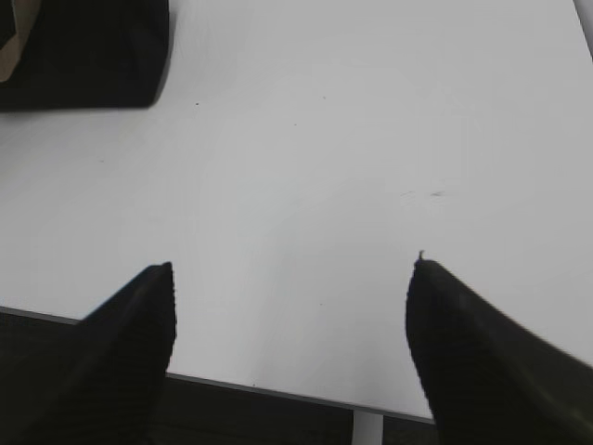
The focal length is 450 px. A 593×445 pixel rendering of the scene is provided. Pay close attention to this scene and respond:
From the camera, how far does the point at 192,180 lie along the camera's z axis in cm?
39.5

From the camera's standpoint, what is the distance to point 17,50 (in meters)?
0.394

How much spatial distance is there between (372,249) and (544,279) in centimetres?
13.5

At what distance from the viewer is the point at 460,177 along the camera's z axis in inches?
15.91

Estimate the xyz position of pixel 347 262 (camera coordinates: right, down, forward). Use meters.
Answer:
(0.041, 0.032, 0.364)

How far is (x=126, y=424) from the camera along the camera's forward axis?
91 millimetres

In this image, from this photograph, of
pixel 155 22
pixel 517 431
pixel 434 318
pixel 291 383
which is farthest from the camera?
pixel 155 22

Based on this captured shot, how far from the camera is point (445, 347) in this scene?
0.324 feet

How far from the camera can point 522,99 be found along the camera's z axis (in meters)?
0.450

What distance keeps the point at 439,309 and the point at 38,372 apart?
77 mm

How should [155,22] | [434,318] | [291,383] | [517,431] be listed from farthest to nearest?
[155,22], [291,383], [434,318], [517,431]

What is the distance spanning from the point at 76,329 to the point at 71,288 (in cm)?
29.5

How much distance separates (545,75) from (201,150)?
357mm

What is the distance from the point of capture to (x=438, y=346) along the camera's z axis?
4.04 inches

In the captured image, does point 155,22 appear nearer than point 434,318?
No

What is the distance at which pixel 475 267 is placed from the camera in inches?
14.36

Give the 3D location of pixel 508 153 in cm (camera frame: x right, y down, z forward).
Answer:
(19.4, -6.3, 41.8)

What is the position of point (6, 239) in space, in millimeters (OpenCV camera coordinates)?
(-229, 13, 365)

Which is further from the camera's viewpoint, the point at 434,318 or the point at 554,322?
the point at 554,322

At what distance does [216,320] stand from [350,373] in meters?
0.103

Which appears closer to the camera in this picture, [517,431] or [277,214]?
[517,431]

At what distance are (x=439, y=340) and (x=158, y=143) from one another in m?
0.361

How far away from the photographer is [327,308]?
0.346 metres
